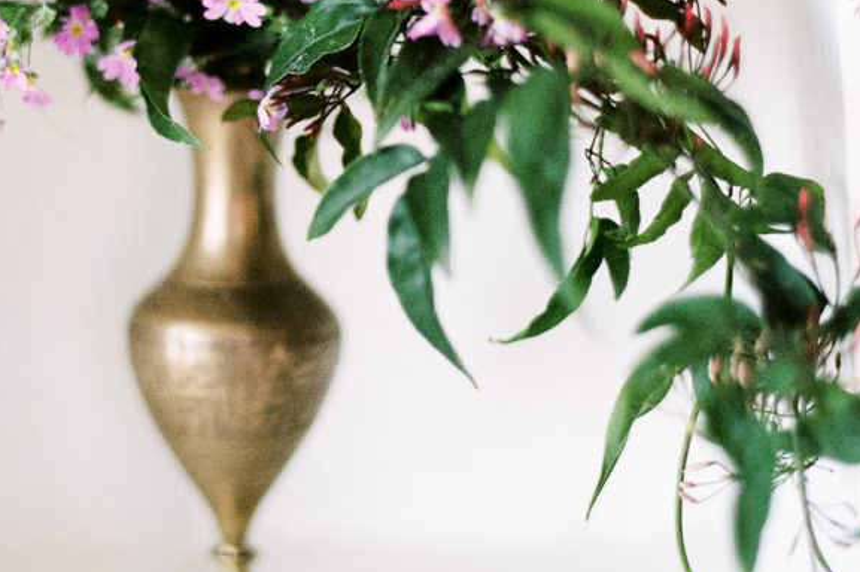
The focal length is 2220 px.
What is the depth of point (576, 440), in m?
0.987
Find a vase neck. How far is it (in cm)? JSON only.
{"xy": [230, 201], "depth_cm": 83.1}
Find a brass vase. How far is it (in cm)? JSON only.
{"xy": [233, 401], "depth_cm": 81.2}
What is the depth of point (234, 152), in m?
0.827
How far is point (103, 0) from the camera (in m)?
0.800
